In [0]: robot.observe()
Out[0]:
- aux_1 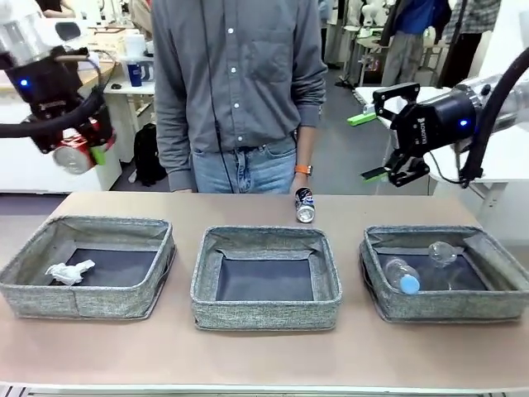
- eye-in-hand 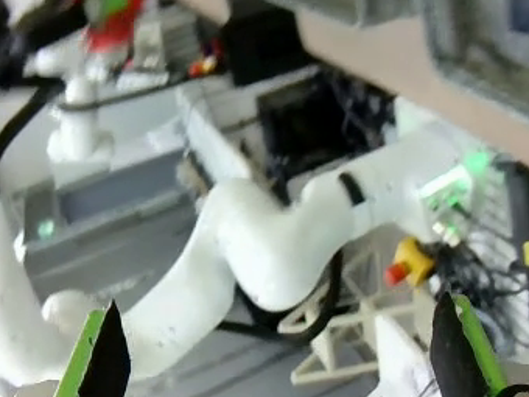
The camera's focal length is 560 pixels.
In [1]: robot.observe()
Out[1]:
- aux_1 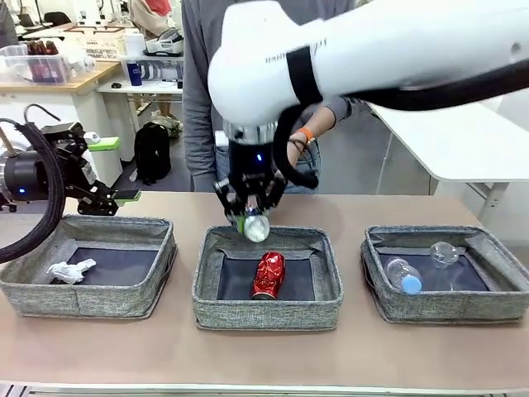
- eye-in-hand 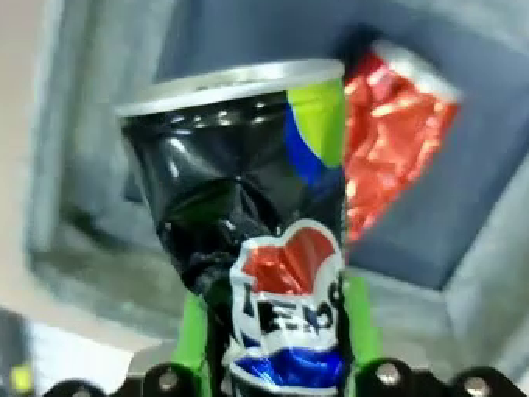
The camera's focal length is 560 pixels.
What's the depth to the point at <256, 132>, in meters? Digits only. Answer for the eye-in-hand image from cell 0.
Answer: 2.976
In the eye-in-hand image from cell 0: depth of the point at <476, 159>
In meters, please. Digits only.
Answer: 0.821
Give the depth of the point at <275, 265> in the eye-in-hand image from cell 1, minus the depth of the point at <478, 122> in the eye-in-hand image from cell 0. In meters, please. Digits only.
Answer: -0.454
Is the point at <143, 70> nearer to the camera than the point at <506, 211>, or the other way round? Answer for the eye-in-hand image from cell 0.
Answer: point at <506, 211>
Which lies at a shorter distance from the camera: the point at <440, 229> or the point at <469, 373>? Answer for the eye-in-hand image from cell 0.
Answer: point at <469, 373>
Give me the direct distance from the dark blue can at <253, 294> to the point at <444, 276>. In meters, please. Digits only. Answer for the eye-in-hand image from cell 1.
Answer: 0.253
